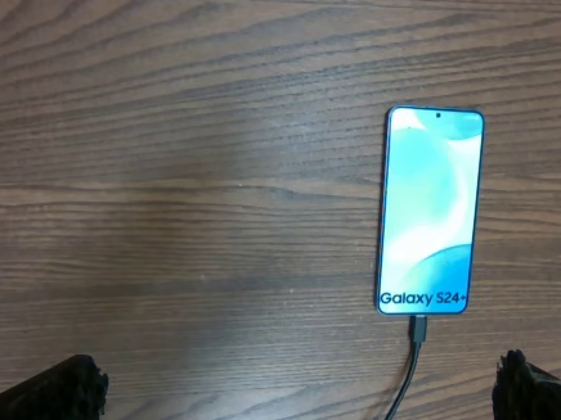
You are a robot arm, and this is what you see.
### What is the longest measurement of the phone? Give it in inches.
6.1

### Is the phone's width under 2.1 inches?
no

### Range to the phone? Give it in inches.
12.1

